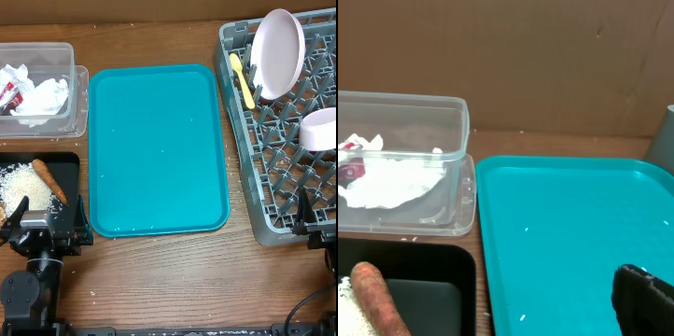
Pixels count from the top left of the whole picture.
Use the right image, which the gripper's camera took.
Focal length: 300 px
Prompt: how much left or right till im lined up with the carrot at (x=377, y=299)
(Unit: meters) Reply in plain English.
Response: Laterally, the carrot at (x=377, y=299) lies away from the gripper tips by 0.074 m left.

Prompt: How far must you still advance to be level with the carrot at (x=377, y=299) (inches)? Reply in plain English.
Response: Ignoring sideways offset, the carrot at (x=377, y=299) is ahead of the fingertips along the gripper's axis by 4.0 in.

